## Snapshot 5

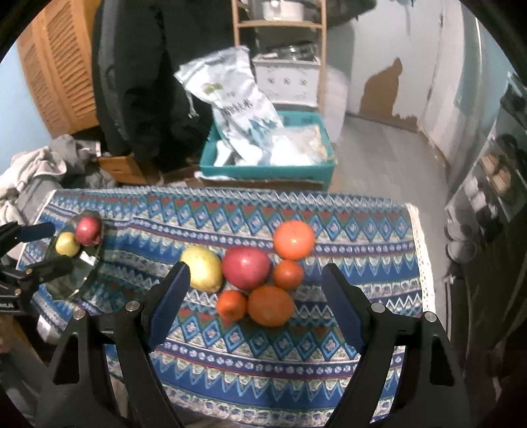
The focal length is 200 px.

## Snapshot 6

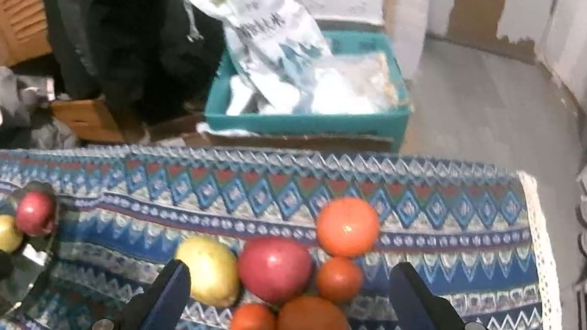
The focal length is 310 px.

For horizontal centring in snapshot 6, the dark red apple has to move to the right.
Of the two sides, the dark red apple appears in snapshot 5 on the left.
